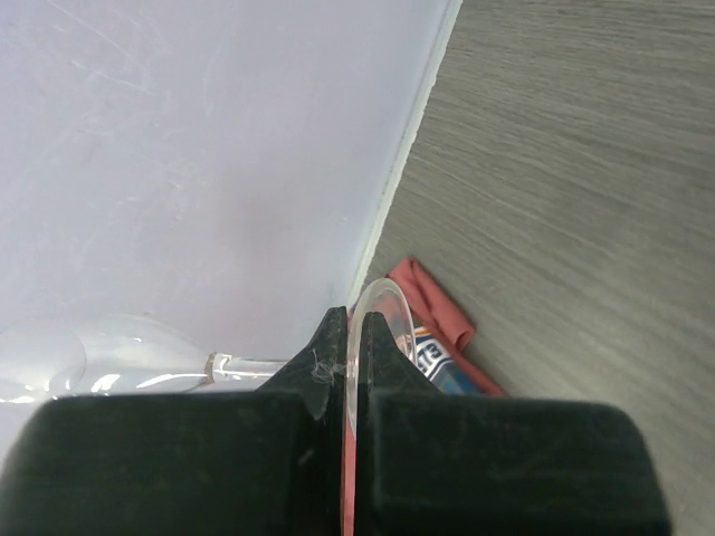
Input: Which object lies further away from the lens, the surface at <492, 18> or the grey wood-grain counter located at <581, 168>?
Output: the surface at <492, 18>
